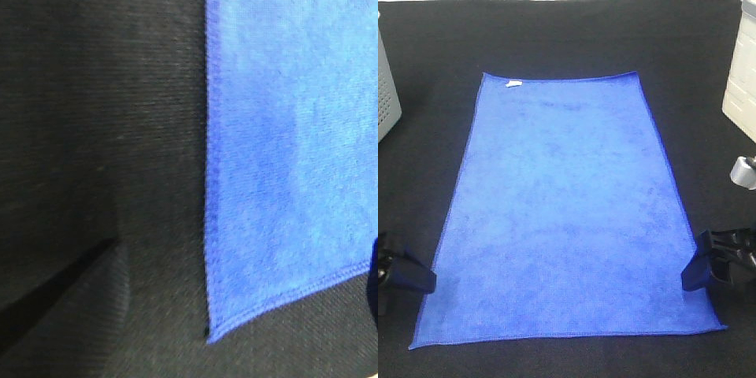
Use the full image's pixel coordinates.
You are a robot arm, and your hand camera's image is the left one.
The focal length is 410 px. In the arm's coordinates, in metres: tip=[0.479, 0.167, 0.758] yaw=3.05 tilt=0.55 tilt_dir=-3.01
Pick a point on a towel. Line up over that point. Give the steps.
Towel: at (359, 103)
Where the gripper would land: (203, 229)
Gap right in the image ≈ 0.079 m
Gap up in the image ≈ 0.040 m
Image right, in the arm's axes = (cos(yaw), sin(yaw)) = (cos(3.05), sin(3.05)) = (-0.996, 0.091)
Image up, in the arm's axes = (-sin(yaw), cos(yaw)) = (-0.091, -0.996)
Move = gap right × image right + gap up × image up = 0.079 × (-0.996, 0.091) + 0.040 × (-0.091, -0.996) = (-0.082, -0.033) m
Target = tip + move = (0.479, 0.167) + (-0.082, -0.033) = (0.397, 0.134) m
Distance to move = √((-0.082)² + (-0.033)²) = 0.088 m
Lined up already (within 0.02 m)? 0.088 ≥ 0.02, so no
